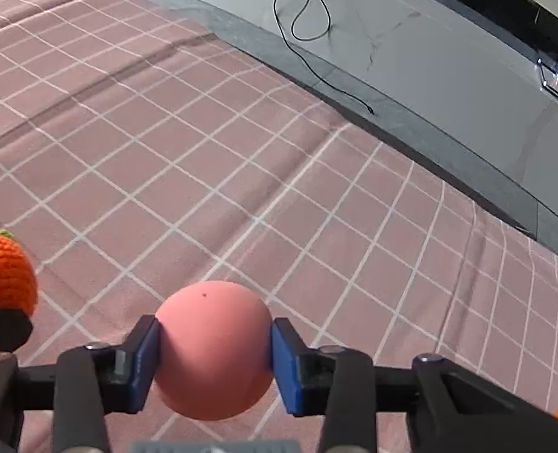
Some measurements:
How far into the scene is the pink ball @ column 215, row 349, counting from the camera (inches)? Format: JSON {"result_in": 4.9}
What's the camera depth reading for the spot at pixel column 501, row 55 (inches)? Format: JSON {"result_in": 44.6}
Quick one: depth of the spot at pixel column 478, row 405 (inches)? Format: JSON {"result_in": 3.2}
Depth estimate for the spot at pixel column 519, row 41, please. Use inches. Format: JSON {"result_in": 49.0}
the depth at the spot at pixel column 120, row 46 (inches)? Format: JSON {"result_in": 15.6}
